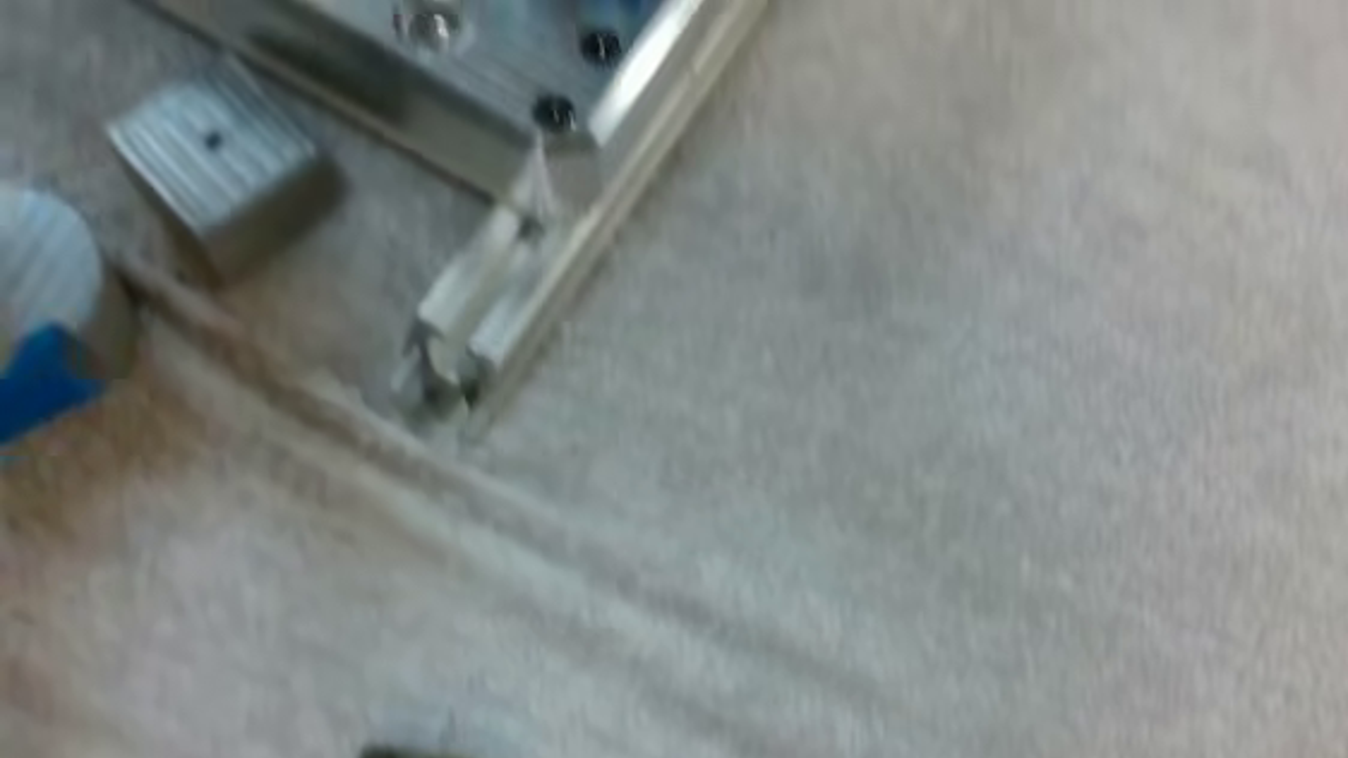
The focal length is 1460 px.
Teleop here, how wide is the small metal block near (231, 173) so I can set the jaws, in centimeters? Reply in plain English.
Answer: Roughly 4.1 cm.
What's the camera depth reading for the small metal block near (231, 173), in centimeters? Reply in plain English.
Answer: The small metal block near (231, 173) sits about 37.6 cm away.
